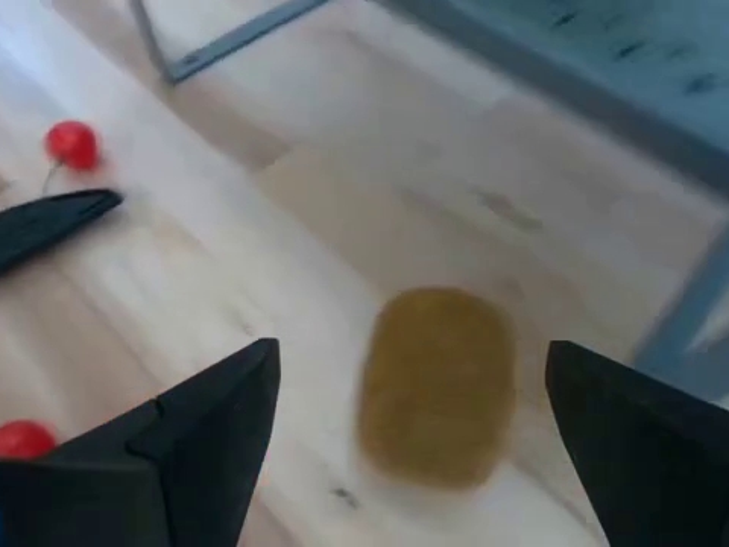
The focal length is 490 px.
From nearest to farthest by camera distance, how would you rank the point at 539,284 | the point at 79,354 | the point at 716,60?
the point at 716,60 < the point at 79,354 < the point at 539,284

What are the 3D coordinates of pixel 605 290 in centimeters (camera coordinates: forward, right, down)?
(23.4, 11.5, 0.8)

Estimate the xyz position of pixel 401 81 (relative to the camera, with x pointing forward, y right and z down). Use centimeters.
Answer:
(30.8, 2.3, -12.0)

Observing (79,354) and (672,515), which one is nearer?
(672,515)

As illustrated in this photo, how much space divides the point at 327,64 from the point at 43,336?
22.2 cm

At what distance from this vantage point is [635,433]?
0.076 meters

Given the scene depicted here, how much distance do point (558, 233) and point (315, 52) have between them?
0.634ft

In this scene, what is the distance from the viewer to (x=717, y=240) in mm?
249

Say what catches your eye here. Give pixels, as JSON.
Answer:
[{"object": "brown kiwi", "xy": [436, 386]}]

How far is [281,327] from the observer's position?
22.2cm

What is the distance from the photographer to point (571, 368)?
3.73 inches

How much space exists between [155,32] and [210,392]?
0.329 metres

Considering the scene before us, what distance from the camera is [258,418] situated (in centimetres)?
9.2

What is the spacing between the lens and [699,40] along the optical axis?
0.114 m

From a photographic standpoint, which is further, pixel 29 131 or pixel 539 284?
pixel 29 131

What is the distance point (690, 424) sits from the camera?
0.221 feet

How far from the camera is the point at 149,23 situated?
0.317m

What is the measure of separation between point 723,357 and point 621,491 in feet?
0.595
